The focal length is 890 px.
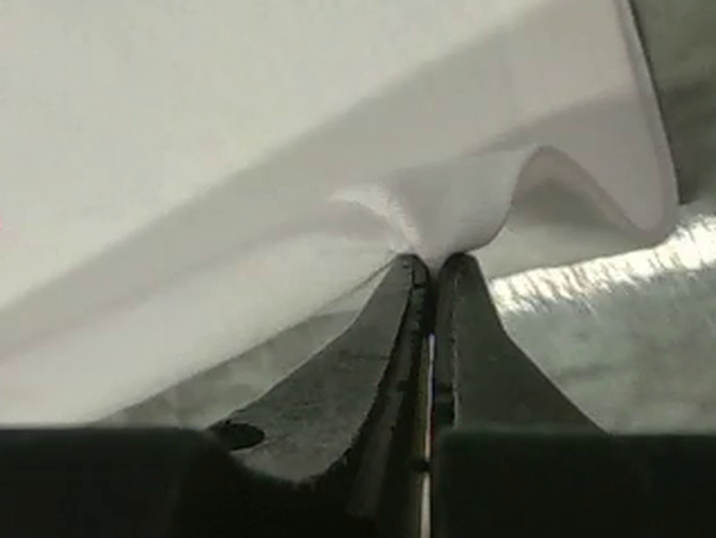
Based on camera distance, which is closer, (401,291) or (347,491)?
(347,491)

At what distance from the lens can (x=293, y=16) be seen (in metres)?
0.21

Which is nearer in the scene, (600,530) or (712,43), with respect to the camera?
(600,530)

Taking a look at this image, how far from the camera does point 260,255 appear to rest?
9.58 inches

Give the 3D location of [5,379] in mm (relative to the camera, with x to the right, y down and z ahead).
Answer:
(-121, 37, 330)

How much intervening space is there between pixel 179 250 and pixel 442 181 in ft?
0.31

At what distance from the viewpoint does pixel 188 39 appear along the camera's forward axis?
229mm

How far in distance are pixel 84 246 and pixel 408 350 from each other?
0.649 ft

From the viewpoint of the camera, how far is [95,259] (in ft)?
0.92

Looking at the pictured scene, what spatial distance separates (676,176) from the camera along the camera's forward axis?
0.17 meters

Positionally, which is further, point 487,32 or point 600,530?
point 487,32

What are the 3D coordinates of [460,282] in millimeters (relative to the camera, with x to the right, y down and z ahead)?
(14, 2, 124)

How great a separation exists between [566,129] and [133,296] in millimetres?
150

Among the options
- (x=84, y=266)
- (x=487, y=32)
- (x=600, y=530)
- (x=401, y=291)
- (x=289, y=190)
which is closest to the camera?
(x=600, y=530)

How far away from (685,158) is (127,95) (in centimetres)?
15.2

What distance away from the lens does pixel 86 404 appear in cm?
30.9

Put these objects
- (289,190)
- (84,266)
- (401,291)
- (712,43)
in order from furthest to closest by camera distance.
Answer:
(84,266) > (289,190) > (712,43) > (401,291)

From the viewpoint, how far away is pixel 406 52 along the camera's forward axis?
195mm

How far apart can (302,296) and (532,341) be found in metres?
0.06

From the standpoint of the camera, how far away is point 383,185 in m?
0.21

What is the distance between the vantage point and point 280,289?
24.3 cm

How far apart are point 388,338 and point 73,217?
19.6 centimetres

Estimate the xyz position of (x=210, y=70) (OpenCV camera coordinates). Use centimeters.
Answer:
(-3.7, -5.1, 22.8)
